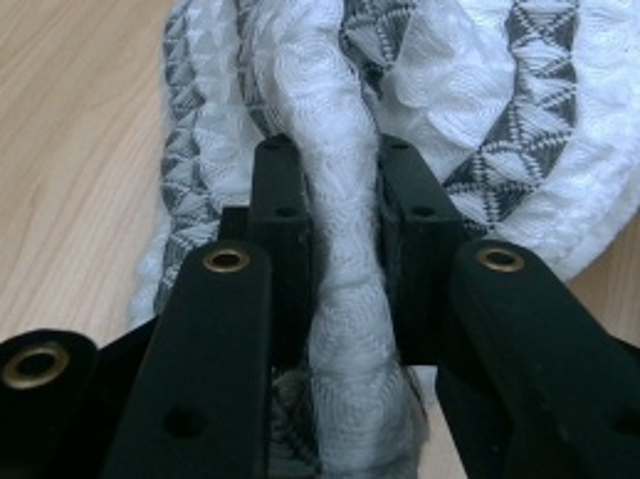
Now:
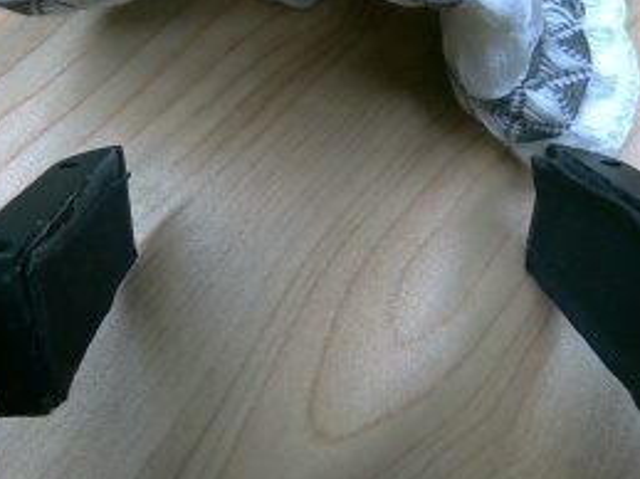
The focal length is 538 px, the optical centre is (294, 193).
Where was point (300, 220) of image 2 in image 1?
out of view
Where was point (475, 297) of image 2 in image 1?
out of view
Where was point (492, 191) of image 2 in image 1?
out of view
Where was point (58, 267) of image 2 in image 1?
on the gripper
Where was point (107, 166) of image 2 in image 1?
on the gripper
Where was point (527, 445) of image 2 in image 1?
out of view
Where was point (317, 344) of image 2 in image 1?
out of view
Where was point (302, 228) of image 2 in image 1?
out of view
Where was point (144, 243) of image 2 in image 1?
out of view
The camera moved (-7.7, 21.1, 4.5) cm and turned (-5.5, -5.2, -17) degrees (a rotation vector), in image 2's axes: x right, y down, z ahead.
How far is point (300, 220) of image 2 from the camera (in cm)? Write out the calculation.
Same point in image 1: out of view, so can't triangulate
Depth ≈ 10.7 cm
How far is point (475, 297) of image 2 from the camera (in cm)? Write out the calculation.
Same point in image 1: out of view, so can't triangulate
Depth ≈ 10.1 cm
